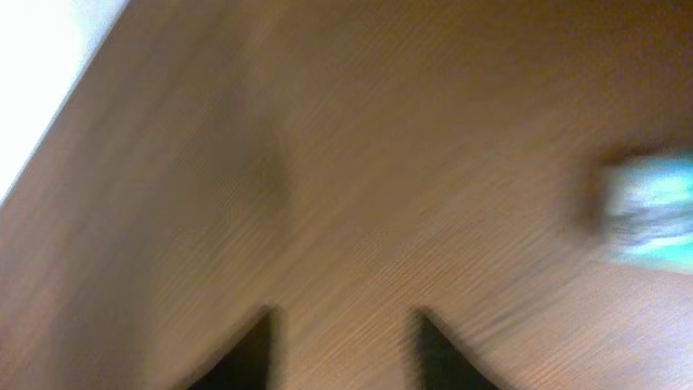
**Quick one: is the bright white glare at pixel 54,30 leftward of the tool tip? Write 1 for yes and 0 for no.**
1

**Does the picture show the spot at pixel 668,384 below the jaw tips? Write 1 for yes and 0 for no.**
1

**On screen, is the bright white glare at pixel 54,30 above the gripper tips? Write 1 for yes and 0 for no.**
1

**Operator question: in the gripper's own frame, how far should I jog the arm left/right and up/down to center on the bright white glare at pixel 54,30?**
26.3 centimetres left; 7.4 centimetres up

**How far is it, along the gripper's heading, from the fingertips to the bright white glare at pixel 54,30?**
27.3 centimetres

